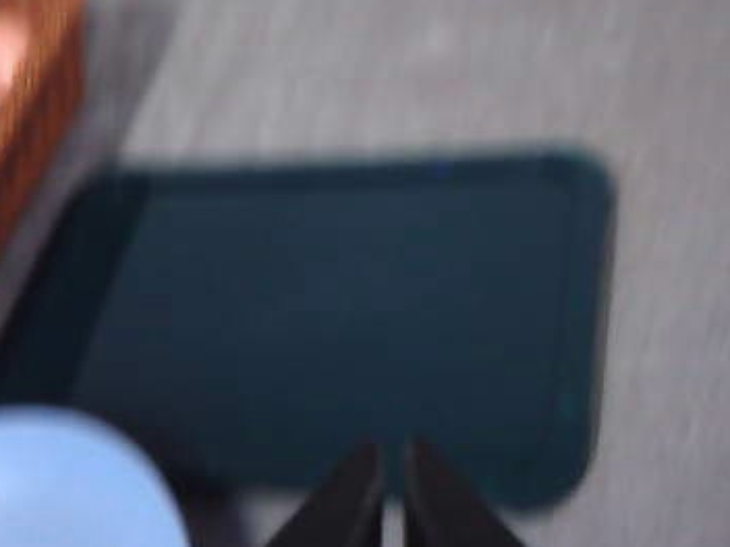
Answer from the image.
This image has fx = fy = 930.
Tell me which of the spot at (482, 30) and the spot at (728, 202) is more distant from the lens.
The spot at (482, 30) is further.
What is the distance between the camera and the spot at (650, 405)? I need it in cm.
Roughly 32.4 centimetres from the viewpoint.
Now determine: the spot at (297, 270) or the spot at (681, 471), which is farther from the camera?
The spot at (297, 270) lies farther out.
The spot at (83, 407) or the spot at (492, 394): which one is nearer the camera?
The spot at (492, 394).
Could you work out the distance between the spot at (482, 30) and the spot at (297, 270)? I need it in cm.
About 15.9 centimetres, straight-line.
